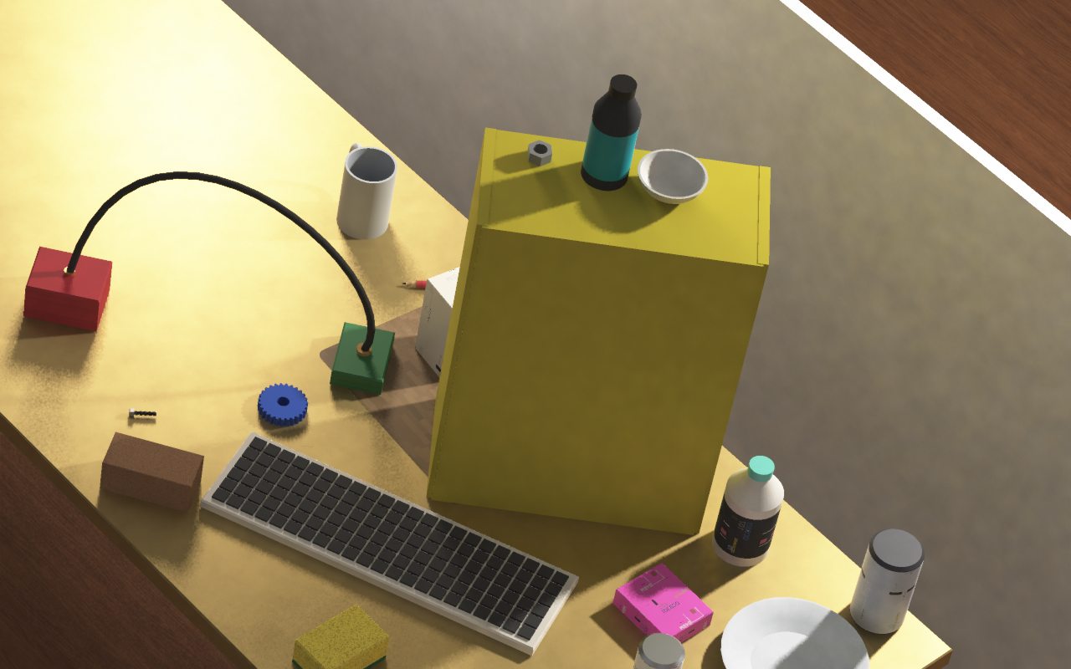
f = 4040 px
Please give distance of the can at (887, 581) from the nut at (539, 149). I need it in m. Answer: 0.65
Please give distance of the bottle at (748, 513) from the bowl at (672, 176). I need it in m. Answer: 0.43
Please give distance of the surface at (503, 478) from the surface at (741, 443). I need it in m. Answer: 0.81
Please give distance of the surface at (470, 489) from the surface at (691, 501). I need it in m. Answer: 0.26
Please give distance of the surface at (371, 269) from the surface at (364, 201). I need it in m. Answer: 0.09
